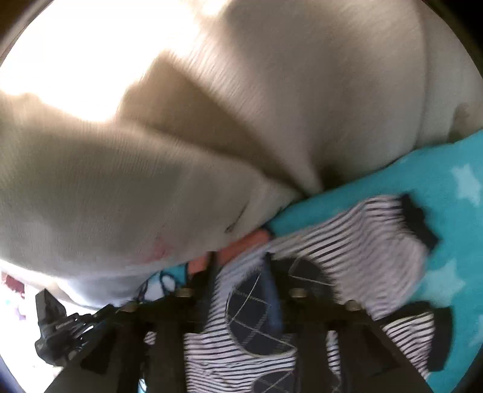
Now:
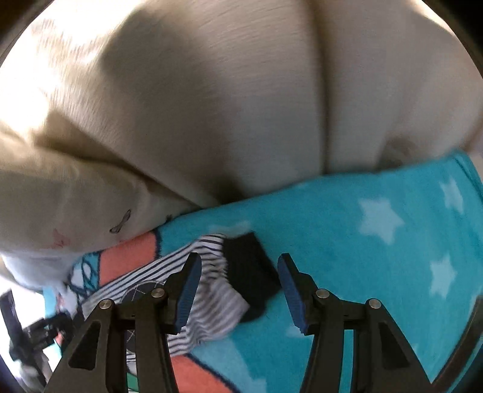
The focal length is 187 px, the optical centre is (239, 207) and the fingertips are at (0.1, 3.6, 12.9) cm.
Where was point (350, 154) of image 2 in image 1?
[432, 127]
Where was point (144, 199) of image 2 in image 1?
[261, 187]
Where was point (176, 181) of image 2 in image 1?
[299, 162]
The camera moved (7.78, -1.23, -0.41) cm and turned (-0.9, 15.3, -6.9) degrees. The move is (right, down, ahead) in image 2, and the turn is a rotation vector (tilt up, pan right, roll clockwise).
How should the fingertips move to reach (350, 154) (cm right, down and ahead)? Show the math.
In image 1: (432, 127)
Lens distortion: too large to triangulate
Depth ~ 17.0 cm
Right of the camera ~ 12.0 cm
Down from the camera ~ -5.7 cm
From the fingertips = (right, down, depth) - fingertips = (12.0, -5.7, 17.0) - (0.1, 3.6, 12.9) = (11.9, -9.3, 4.1) cm
Between the fingers? no
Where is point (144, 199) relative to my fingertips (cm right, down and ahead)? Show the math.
In image 1: (261, 187)
Lens distortion: too large to triangulate
Depth ~ 18.2 cm
Right of the camera ~ -10.2 cm
Down from the camera ~ -0.9 cm
From the fingertips = (right, down, depth) - fingertips = (-10.2, -0.9, 18.2) - (0.1, 3.6, 12.9) = (-10.3, -4.5, 5.3) cm
Between the fingers? no
